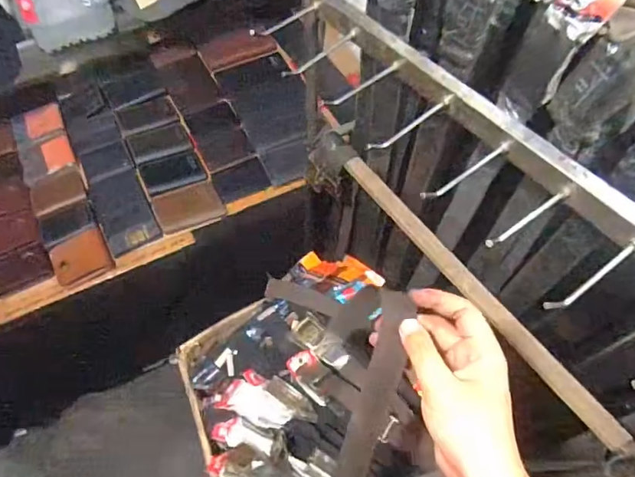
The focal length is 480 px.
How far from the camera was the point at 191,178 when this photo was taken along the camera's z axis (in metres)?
1.052

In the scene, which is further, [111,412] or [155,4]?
[111,412]

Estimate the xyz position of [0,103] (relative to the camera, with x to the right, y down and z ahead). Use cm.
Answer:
(-77.0, -32.7, 108.9)

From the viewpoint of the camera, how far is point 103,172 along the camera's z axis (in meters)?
1.043

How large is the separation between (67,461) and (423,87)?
146.9 cm

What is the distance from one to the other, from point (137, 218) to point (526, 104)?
2.487 feet

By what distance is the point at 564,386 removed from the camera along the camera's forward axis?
63.2cm

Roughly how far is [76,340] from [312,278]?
1.094 m

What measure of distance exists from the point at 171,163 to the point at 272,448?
66.9 cm

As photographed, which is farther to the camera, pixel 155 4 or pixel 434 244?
pixel 155 4

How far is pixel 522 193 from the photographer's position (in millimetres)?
618

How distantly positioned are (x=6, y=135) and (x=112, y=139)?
0.925ft

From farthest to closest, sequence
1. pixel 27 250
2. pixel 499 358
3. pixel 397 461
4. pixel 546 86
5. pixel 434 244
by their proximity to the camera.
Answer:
1. pixel 27 250
2. pixel 434 244
3. pixel 397 461
4. pixel 546 86
5. pixel 499 358

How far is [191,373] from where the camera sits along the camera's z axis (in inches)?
30.77

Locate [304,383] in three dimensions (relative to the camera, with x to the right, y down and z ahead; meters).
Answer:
(-0.022, 0.221, 0.716)

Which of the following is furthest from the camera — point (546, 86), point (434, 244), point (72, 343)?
point (72, 343)

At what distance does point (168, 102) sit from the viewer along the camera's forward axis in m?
1.136

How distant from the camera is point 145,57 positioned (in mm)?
1253

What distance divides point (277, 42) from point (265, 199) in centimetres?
50.1

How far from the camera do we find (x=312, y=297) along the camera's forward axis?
79.2cm

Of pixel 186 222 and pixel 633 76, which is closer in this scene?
pixel 633 76

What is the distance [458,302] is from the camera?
0.409 m

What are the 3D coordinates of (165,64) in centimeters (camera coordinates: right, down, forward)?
(-41.4, -46.6, 126.8)
